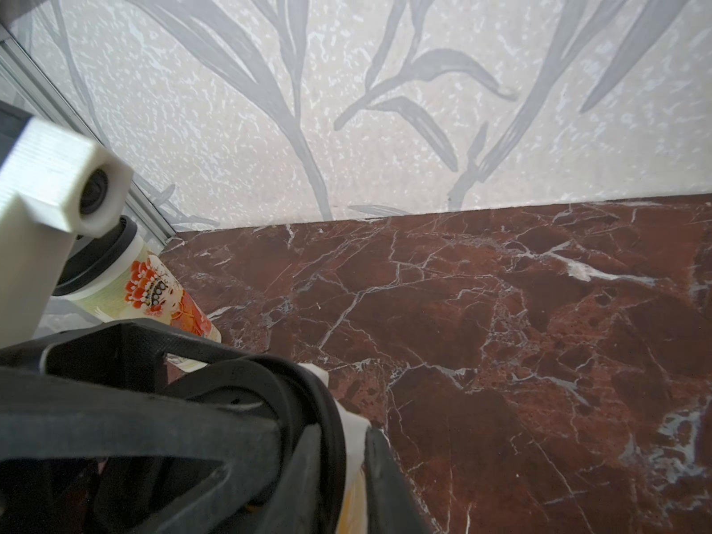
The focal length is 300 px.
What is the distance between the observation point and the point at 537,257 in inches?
13.27

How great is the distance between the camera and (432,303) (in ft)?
1.10

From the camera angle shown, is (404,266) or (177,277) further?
(177,277)

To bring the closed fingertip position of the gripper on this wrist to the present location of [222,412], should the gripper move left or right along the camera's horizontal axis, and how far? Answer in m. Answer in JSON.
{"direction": "left", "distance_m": 0.035}

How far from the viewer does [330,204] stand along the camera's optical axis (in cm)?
50.0

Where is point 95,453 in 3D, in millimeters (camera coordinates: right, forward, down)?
(-62, 67, 41)

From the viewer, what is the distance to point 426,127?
0.38m

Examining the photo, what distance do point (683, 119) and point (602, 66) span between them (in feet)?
0.33

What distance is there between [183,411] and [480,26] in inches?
15.21

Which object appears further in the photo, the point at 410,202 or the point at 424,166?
the point at 410,202

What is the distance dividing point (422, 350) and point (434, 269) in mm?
101

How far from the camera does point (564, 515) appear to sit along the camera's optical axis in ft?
0.66

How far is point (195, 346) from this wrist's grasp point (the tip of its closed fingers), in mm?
96

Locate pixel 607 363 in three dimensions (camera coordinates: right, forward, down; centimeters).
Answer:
(20.2, 25.3, 7.3)

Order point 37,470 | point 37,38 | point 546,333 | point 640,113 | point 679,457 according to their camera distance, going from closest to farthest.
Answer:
point 37,470, point 679,457, point 546,333, point 640,113, point 37,38

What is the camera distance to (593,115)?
13.33 inches

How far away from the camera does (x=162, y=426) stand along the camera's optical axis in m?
0.07

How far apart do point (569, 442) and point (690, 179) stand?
32.7cm

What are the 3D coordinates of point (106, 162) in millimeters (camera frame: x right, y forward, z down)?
(-93, 107, -36)

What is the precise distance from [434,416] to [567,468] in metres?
0.09

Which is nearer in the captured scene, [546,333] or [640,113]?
[546,333]

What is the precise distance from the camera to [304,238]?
477 mm

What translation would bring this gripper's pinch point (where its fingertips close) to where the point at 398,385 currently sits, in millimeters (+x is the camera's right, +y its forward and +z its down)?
(44, 191, 53)

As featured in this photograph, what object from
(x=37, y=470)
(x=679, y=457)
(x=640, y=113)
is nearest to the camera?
(x=37, y=470)

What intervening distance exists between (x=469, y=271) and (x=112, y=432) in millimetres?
339

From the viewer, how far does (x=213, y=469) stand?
0.297ft

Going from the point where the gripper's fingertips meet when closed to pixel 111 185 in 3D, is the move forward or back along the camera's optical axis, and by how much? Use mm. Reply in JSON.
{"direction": "forward", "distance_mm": 22}
